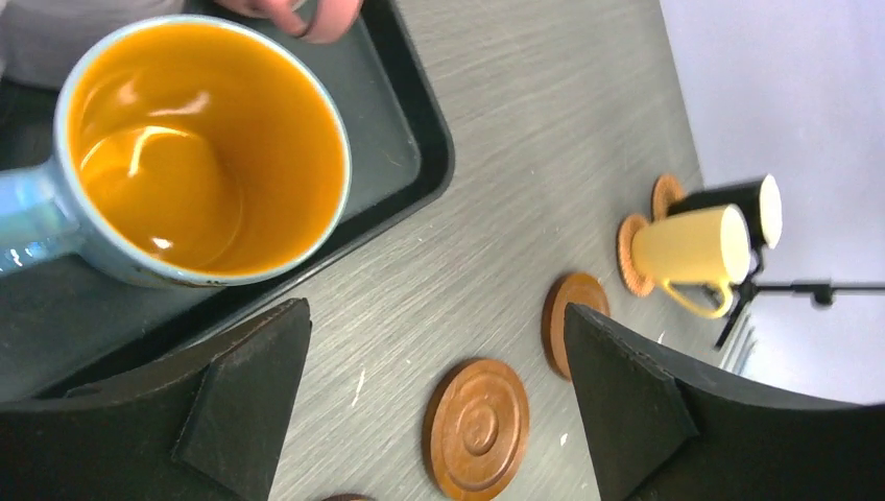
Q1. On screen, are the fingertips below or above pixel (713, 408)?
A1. above

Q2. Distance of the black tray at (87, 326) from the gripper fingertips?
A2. ~16.9 cm

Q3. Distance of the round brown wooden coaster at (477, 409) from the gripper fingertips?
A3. ~23.3 cm

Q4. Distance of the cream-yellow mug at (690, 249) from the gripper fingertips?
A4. ~42.2 cm

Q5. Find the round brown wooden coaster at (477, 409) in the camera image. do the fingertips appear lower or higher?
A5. higher

